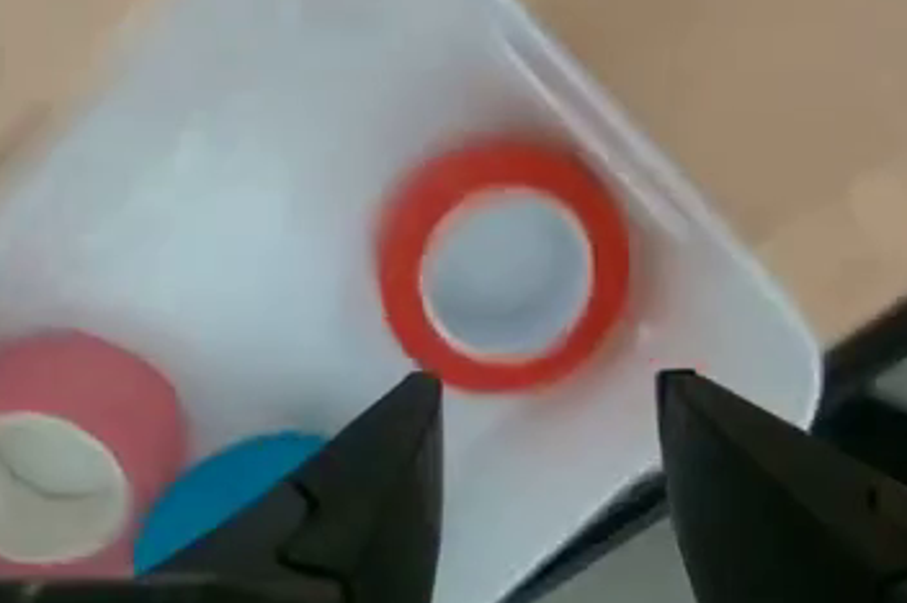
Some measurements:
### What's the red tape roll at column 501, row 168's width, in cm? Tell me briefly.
My estimate is 6.5 cm.

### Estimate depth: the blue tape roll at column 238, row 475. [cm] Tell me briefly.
I'd estimate 21.2 cm.

